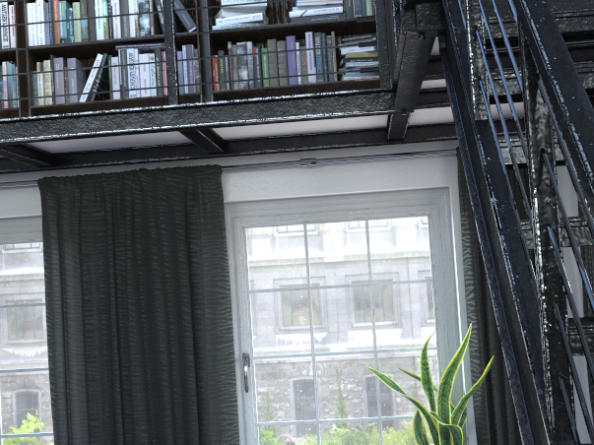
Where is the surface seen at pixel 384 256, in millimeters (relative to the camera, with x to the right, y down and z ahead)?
(450, 175, 4486)

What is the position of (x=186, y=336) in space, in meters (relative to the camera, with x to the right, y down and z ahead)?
(-0.54, 0.56, 4.26)

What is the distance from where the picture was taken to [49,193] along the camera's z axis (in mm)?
4413

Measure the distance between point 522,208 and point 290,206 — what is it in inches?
45.7

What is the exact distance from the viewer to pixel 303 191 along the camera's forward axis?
173 inches

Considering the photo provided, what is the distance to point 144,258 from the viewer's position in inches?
171

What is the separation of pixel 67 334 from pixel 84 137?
121 centimetres

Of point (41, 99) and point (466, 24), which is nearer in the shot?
point (466, 24)

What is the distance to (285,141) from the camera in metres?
4.36

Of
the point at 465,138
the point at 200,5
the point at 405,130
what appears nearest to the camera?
the point at 465,138

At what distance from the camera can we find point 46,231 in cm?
440

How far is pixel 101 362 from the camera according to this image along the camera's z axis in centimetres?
434

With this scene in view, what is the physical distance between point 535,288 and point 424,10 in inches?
47.4

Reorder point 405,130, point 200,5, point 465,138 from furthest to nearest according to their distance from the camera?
point 200,5 → point 405,130 → point 465,138

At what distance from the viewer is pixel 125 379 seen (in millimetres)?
4335

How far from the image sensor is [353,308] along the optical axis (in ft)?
14.7

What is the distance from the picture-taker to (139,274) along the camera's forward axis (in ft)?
14.3

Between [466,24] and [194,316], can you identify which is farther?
[194,316]

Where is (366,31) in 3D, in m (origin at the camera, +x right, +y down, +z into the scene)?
(0.35, -0.95, 4.34)

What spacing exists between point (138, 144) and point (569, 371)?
3.40 m

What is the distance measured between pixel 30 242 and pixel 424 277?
6.84 feet

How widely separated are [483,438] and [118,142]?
2.25 m
